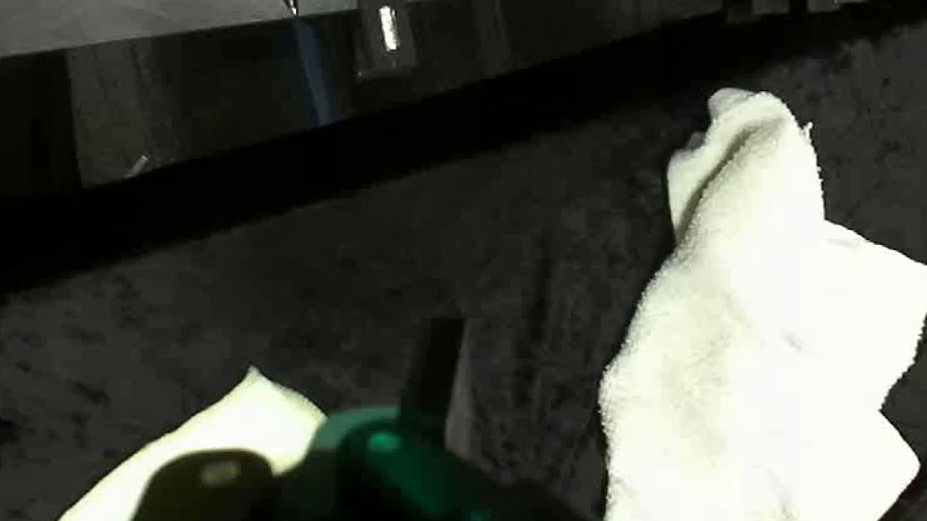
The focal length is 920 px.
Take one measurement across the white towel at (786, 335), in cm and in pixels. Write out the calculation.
Physical size: about 16.6 cm
Endpoints: (632, 319), (916, 349)
Size in the image = sqrt((916 - 632)^2 + (349 - 319)^2) = 286 px
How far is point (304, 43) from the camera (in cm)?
144.5
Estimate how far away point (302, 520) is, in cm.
10.9
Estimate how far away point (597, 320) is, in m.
0.489
